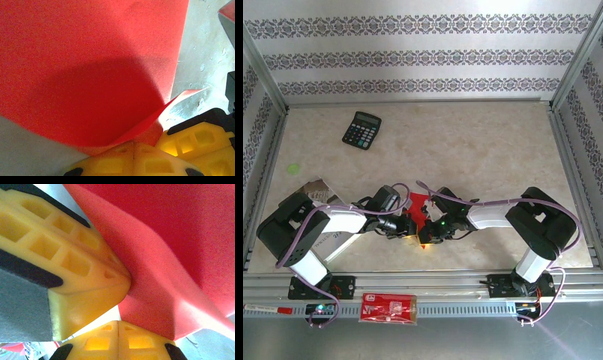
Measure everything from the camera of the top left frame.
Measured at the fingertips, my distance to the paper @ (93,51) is 6 cm.
